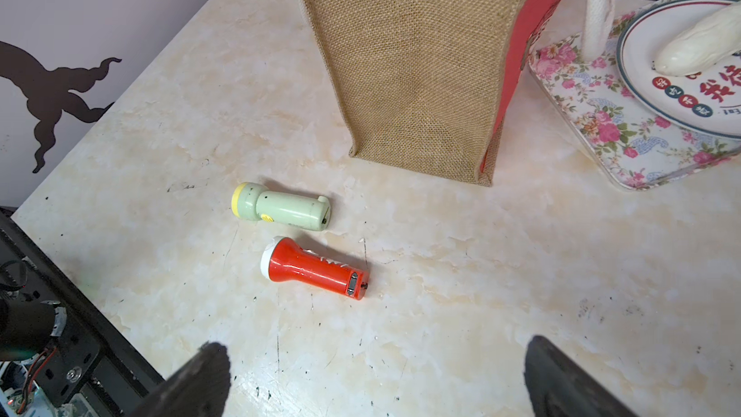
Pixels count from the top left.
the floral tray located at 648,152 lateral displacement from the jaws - right by 12.1 inches
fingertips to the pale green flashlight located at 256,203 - 12.7 inches
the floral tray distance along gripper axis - 10.4 inches
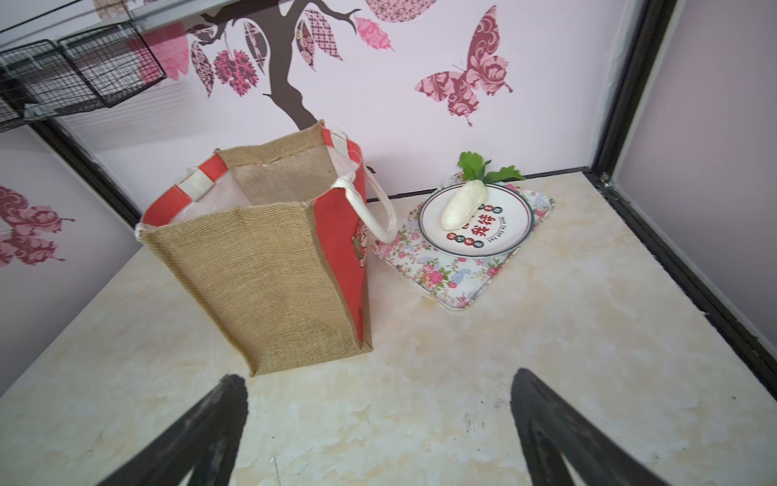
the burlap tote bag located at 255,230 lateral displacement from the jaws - left by 5.1 inches
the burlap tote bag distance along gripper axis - 7.6 inches
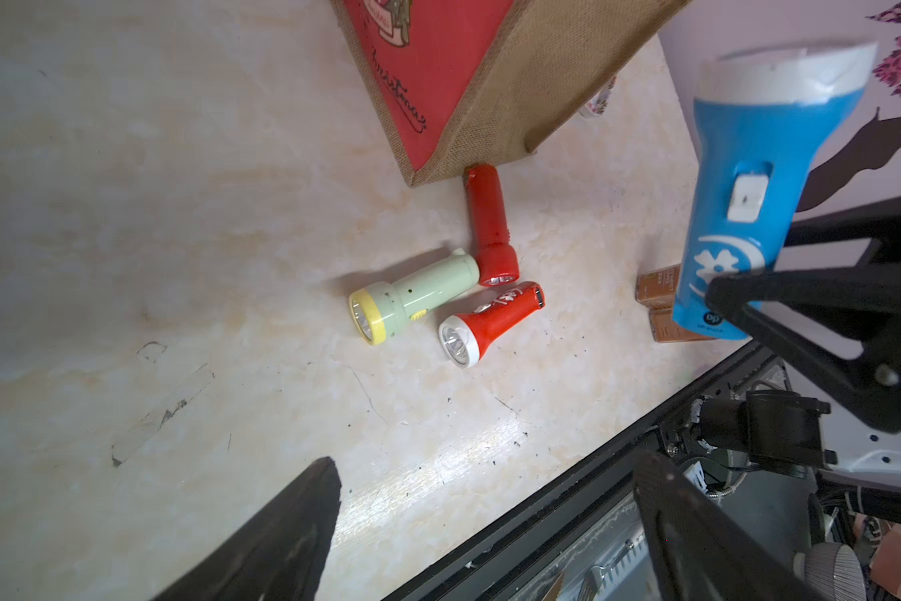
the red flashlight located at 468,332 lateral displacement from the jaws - left by 0.5 inches
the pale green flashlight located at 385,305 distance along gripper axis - 6.8 inches
